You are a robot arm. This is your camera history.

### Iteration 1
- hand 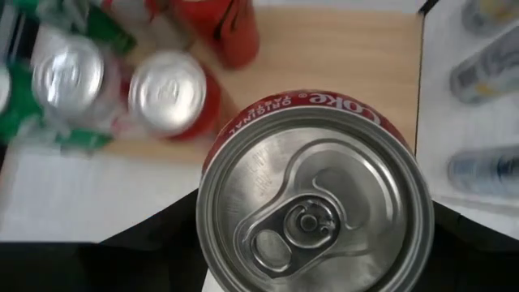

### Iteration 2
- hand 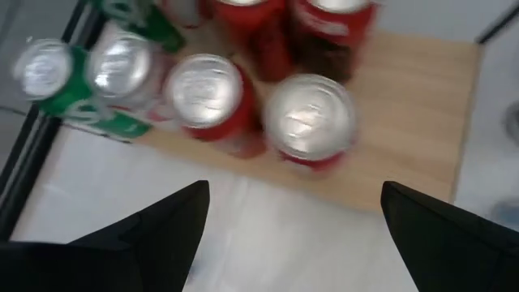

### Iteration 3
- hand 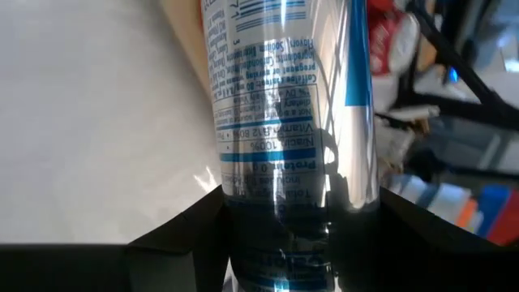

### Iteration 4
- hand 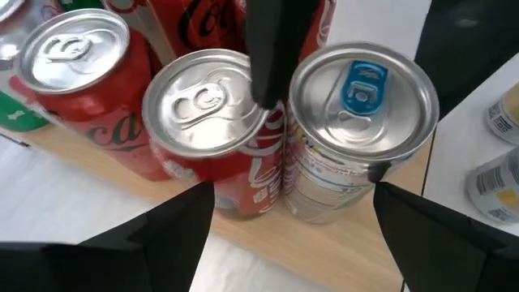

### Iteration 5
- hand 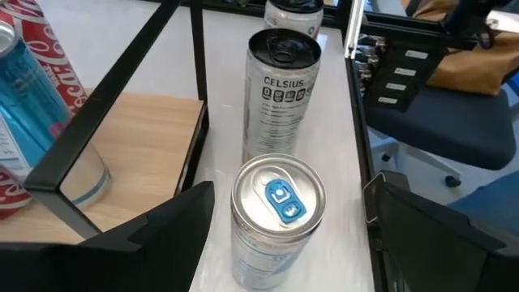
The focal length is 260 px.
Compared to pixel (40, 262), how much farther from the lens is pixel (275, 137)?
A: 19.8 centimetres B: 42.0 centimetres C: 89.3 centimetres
A: 19.8 centimetres
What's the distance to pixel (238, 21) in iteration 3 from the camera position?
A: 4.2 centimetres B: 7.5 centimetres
B: 7.5 centimetres
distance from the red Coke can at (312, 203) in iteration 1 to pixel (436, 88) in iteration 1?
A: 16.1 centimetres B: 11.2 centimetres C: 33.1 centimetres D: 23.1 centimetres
C: 33.1 centimetres
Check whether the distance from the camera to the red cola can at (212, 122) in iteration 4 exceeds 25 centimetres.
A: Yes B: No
B: No
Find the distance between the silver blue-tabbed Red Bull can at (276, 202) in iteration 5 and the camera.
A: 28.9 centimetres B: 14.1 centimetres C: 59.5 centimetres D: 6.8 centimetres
B: 14.1 centimetres
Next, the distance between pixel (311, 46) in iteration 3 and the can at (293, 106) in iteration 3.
1.7 centimetres.
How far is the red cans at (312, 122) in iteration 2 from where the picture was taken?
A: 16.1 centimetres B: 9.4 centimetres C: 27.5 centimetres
A: 16.1 centimetres
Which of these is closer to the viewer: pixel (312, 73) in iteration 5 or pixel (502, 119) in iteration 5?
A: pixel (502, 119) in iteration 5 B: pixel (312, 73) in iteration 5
B: pixel (312, 73) in iteration 5
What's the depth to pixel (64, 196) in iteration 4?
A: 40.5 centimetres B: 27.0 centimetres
B: 27.0 centimetres
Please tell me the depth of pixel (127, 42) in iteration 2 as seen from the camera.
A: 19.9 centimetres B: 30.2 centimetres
A: 19.9 centimetres
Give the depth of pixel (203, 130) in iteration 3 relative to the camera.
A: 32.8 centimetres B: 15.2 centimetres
A: 32.8 centimetres
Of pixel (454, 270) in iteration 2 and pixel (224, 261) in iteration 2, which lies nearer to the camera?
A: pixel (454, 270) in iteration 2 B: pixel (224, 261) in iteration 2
A: pixel (454, 270) in iteration 2
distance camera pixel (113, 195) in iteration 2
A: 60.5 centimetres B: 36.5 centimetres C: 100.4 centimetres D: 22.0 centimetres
B: 36.5 centimetres
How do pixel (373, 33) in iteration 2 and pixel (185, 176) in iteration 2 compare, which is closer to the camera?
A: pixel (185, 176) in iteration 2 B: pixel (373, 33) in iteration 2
B: pixel (373, 33) in iteration 2
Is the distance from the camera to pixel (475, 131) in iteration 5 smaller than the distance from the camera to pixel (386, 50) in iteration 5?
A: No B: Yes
A: No
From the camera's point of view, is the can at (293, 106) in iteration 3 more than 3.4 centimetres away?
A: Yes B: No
A: Yes
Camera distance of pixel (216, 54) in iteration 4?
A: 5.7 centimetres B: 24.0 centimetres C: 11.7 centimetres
C: 11.7 centimetres
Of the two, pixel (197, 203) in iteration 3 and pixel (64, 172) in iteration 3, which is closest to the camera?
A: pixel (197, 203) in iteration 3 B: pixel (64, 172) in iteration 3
A: pixel (197, 203) in iteration 3
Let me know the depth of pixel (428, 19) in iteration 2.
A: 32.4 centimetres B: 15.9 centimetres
A: 32.4 centimetres
